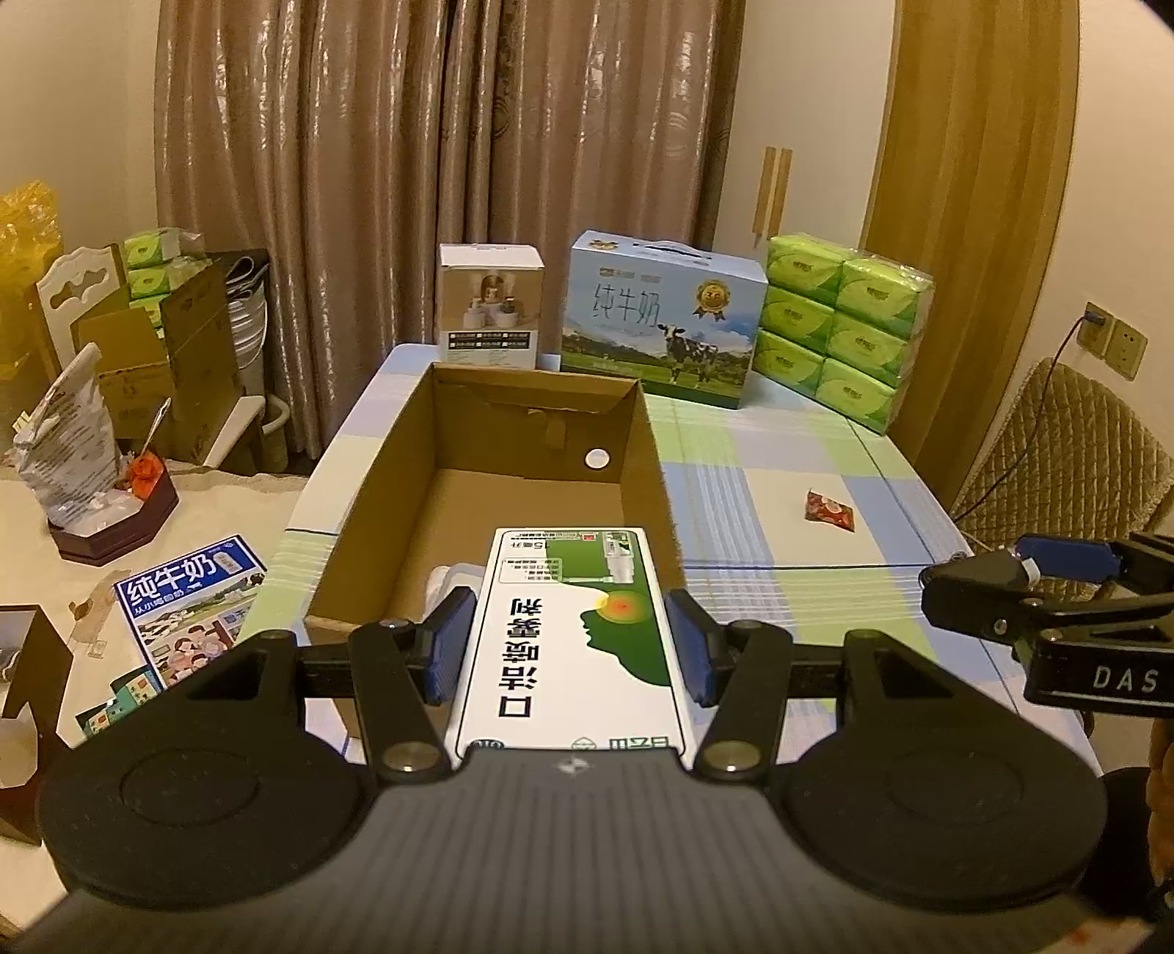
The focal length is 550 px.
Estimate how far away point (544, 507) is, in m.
0.564
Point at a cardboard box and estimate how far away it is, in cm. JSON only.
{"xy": [491, 286], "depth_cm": 66.9}
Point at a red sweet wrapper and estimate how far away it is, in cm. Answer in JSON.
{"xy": [821, 508], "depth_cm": 58.8}
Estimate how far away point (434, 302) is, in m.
1.609
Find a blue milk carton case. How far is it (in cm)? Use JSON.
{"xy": [666, 316], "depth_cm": 73.3}
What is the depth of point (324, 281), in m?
1.512
